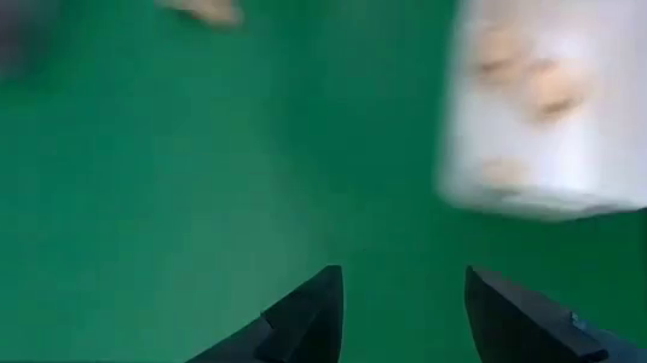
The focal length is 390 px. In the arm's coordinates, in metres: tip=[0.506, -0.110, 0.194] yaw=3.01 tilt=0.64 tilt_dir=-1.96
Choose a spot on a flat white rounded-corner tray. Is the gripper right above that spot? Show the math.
Flat white rounded-corner tray: at (608, 148)
Where the gripper would land: (337, 316)
Gap right in the image ≈ 0.186 m
Gap up in the image ≈ 0.114 m
Image right, in the arm's axes = (cos(yaw), sin(yaw)) = (cos(3.01), sin(3.01)) = (-0.991, 0.131)
Image up, in the arm's axes = (-sin(yaw), cos(yaw)) = (-0.131, -0.991)
Move = gap right × image right + gap up × image up = 0.186 × (-0.991, 0.131) + 0.114 × (-0.131, -0.991) = (-0.199, -0.089) m
New position = tip + move = (0.506, -0.110) + (-0.199, -0.089) = (0.307, -0.199) m
Length of the move = √((-0.199)² + (-0.089)²) = 0.218 m
Lined up (within 0.02 m)? 0.218 ≥ 0.02, so no
